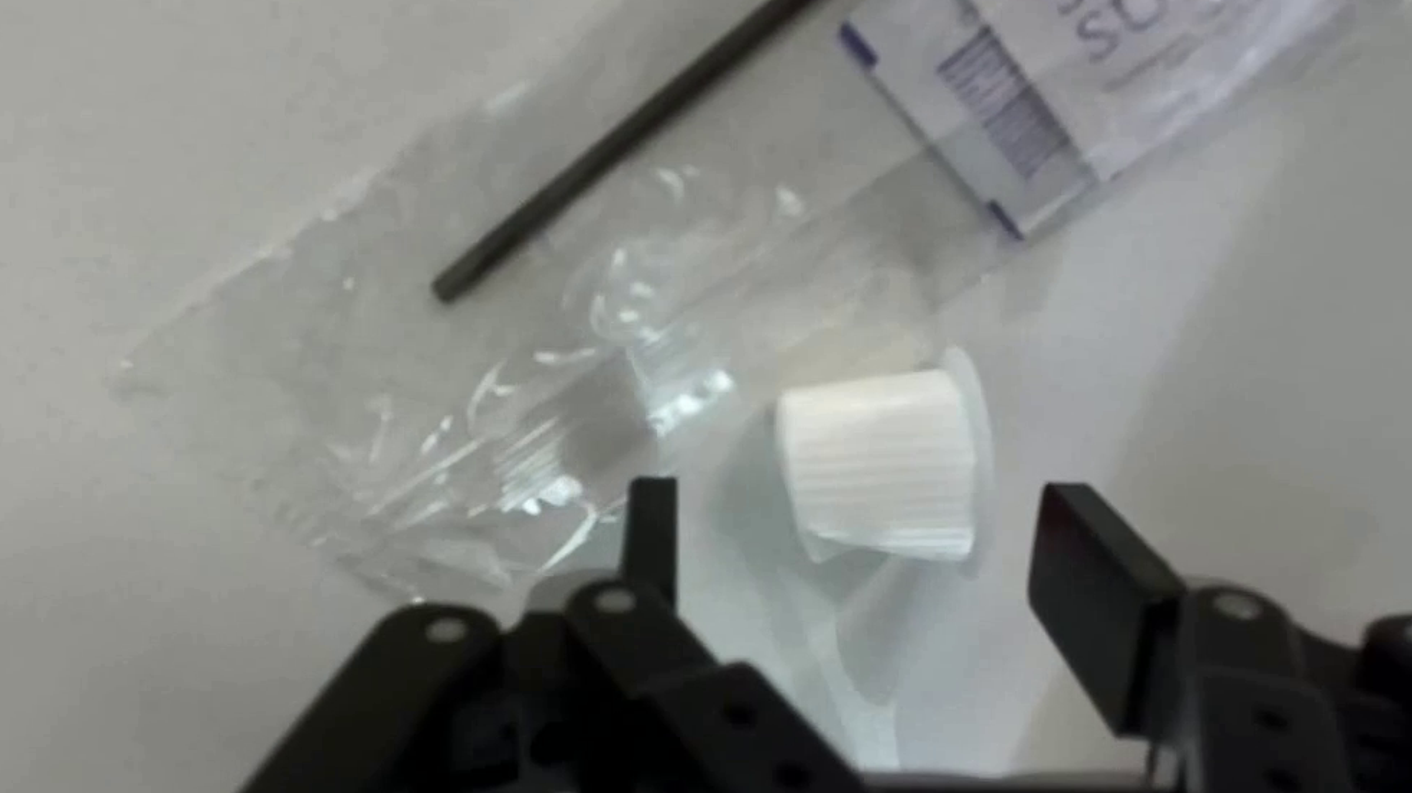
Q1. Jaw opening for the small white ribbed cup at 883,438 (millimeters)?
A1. 29 mm

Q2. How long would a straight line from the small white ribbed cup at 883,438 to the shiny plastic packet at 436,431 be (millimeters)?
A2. 66 mm

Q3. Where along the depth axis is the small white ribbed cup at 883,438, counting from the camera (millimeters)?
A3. 149 mm

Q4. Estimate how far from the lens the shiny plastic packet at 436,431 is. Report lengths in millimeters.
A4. 158 mm

